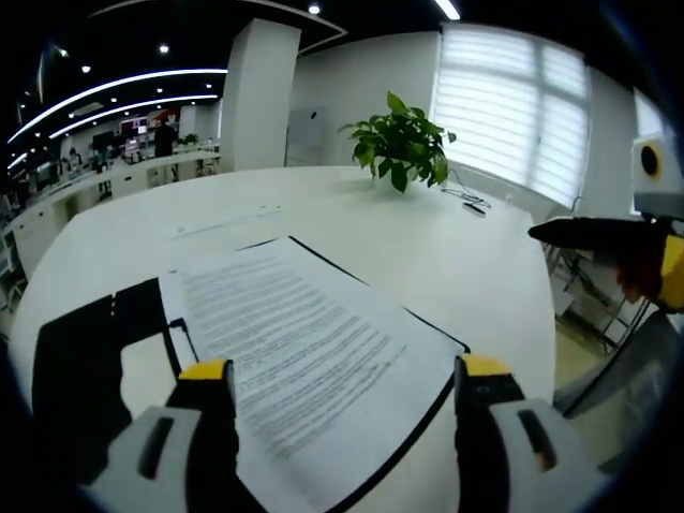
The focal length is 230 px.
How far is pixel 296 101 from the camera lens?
125.30 inches

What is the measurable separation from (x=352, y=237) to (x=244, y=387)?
310 mm

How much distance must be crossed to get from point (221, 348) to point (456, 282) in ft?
1.025

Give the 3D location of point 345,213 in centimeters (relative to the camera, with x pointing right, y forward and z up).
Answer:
(0.9, 51.6, 10.1)

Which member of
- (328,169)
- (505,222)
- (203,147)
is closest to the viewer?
(505,222)

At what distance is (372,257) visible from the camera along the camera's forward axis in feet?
1.129

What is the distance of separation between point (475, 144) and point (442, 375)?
7.700 feet

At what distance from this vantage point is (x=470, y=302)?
0.873ft

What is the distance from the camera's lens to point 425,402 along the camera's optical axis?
5.26 inches

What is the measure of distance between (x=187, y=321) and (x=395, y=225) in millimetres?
428

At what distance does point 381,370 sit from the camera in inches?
6.32

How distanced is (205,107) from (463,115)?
21.731ft

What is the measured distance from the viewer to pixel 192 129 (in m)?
4.617

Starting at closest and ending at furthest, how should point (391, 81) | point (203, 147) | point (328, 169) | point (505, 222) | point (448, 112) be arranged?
1. point (505, 222)
2. point (328, 169)
3. point (448, 112)
4. point (391, 81)
5. point (203, 147)

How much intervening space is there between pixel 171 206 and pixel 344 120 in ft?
9.417

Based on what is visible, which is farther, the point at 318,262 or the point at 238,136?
the point at 238,136

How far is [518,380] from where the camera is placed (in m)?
0.152

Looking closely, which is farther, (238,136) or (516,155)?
(238,136)

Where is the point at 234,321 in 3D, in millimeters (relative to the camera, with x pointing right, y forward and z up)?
(-101, 187, -61)

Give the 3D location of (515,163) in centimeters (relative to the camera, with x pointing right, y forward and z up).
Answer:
(163.1, 152.3, 87.5)

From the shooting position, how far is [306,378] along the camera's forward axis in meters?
0.150

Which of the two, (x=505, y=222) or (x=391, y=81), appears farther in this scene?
(x=391, y=81)

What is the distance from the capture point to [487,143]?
1.652 m
